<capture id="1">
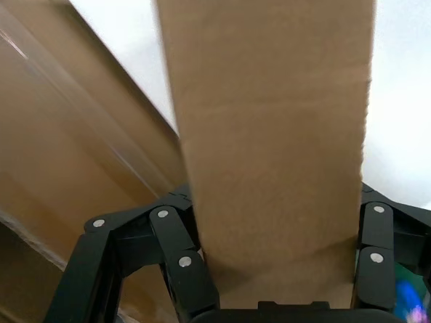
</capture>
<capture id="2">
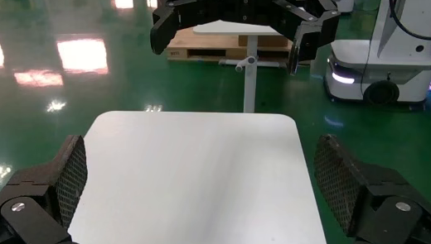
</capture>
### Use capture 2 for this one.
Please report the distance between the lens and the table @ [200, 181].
765 millimeters.

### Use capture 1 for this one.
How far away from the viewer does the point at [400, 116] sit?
304 millimeters.

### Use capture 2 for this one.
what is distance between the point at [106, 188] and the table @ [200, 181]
195 millimeters.

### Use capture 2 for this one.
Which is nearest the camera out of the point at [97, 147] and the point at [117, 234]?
The point at [117, 234].

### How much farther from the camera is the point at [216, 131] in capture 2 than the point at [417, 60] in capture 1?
648 millimeters.

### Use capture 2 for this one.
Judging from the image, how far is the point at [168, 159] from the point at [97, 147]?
169 millimeters.

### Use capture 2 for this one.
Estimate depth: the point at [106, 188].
711 millimeters.

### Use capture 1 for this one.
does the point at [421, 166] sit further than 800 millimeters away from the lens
Nope.

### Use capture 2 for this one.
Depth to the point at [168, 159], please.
813 millimeters.

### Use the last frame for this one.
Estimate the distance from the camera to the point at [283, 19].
292 millimeters.

